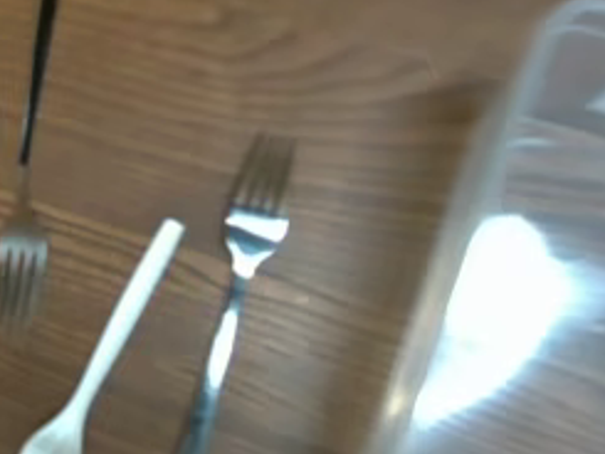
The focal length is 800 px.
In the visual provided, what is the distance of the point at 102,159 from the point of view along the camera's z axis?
15.36 inches

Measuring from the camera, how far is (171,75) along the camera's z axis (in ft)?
1.32

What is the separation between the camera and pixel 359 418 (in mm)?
387

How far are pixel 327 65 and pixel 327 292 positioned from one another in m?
0.11

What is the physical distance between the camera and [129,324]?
0.38 m

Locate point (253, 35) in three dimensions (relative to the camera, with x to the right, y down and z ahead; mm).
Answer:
(-26, -96, 409)

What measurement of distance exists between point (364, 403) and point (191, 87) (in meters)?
0.17

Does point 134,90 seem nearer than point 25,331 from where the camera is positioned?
No

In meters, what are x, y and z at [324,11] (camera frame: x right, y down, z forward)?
(0.009, -0.108, 0.416)

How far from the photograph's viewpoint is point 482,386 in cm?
39.6

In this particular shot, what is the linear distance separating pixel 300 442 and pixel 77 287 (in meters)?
0.13

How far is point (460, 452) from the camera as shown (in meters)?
0.39

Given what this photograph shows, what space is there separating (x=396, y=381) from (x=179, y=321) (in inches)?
4.12

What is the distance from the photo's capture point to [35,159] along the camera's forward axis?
386 millimetres

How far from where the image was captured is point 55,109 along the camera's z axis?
0.39m

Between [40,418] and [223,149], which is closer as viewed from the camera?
[40,418]

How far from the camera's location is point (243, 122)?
0.40 metres

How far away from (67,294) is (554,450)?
23.6 cm

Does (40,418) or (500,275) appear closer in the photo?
(40,418)

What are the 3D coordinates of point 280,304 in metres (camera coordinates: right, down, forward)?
(-0.012, 0.037, 0.390)

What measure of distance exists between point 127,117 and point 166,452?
165mm
